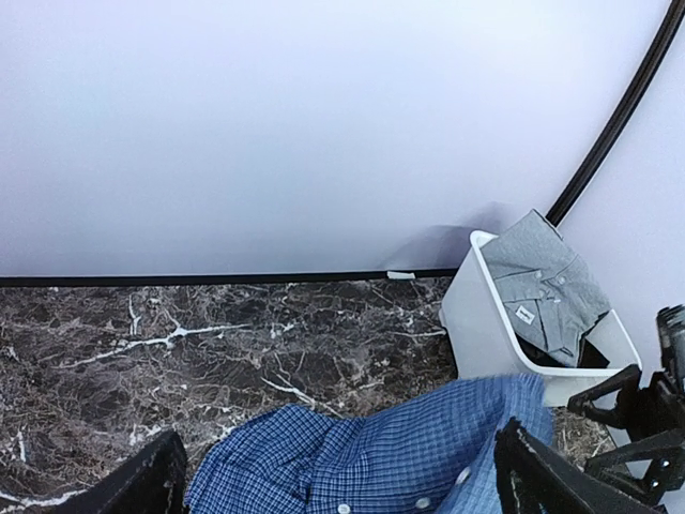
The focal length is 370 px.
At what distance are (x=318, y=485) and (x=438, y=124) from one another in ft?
1.673

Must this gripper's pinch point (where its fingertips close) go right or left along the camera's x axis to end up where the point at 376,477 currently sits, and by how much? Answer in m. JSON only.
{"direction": "right", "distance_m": 0.041}

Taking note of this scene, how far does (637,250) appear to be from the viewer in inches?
23.57

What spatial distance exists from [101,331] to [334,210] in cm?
39.5

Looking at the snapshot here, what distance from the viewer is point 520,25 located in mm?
420

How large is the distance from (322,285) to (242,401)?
0.255m

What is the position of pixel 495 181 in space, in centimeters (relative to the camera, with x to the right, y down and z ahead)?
(31.0, -14.6, 64.7)

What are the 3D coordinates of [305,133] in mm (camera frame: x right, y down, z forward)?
(-36, -164, 464)

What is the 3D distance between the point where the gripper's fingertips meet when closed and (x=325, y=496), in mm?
310

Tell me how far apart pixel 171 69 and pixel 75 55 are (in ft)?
0.381

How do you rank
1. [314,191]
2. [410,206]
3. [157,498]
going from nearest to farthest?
[157,498] < [314,191] < [410,206]

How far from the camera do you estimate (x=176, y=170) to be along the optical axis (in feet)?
1.440

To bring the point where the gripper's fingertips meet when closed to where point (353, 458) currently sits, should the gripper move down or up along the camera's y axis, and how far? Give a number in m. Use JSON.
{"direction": "down", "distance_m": 0.161}

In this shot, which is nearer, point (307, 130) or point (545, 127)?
point (307, 130)

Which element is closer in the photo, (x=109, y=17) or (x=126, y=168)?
(x=109, y=17)

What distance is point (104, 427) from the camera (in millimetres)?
346

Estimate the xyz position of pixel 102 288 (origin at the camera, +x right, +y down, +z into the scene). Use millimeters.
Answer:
(-348, 46, 478)

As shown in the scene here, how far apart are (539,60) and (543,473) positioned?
626 millimetres

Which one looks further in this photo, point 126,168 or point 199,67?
point 126,168

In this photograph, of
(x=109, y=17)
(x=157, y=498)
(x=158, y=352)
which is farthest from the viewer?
(x=158, y=352)

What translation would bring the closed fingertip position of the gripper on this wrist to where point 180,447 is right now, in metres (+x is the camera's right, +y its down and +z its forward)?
(-0.048, 0.002, 0.000)

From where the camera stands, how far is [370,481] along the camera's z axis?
0.326 m

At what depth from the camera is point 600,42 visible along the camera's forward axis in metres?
0.468

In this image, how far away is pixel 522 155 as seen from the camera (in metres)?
0.620

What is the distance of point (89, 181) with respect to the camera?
15.73 inches

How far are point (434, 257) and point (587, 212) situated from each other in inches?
15.79

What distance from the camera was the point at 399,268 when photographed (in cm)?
74.3
